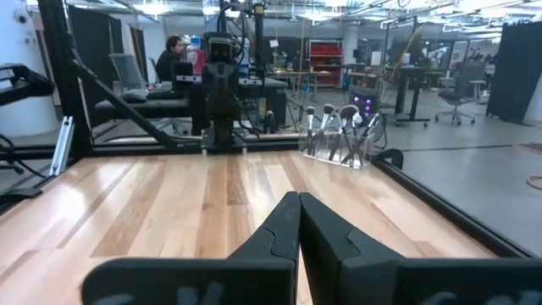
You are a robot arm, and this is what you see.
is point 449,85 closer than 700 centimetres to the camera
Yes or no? yes
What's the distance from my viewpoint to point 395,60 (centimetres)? approximately 445 centimetres
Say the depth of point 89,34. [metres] approximately 3.20 metres
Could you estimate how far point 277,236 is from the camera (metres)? approximately 0.07 metres
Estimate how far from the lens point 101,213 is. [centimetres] approximately 45 centimetres
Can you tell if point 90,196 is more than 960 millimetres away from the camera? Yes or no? no
